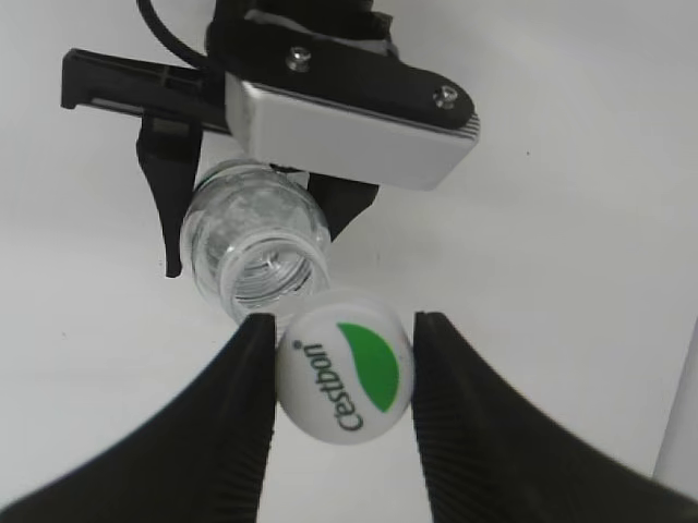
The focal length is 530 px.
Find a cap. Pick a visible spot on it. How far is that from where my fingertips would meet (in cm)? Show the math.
Where the fingertips would meet: pixel (346, 354), depth: about 12.1 cm
Cap: pixel (346, 369), depth: about 10.4 cm
Forward = object depth - fingertip depth = 10.4 - 12.1 = -1.7 cm
Right of the fingertips: about 0.0 cm
Down from the fingertips: about -0.1 cm
Total distance = sqrt(forward^2 + right^2 + down^2) = sqrt((-1.7)^2 + 0.0^2 + (-0.1)^2) = 1.7 cm
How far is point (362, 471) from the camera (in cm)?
35.3
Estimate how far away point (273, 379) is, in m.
0.110
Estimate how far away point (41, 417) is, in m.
0.301
